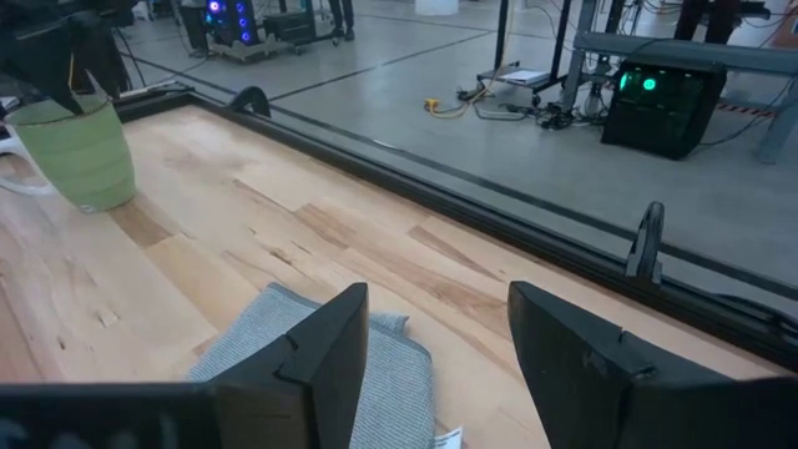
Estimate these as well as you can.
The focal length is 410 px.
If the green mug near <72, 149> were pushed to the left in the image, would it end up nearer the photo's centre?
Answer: no
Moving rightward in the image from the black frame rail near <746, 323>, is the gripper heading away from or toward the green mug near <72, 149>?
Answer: away from
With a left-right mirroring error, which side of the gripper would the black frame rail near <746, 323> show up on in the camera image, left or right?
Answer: left
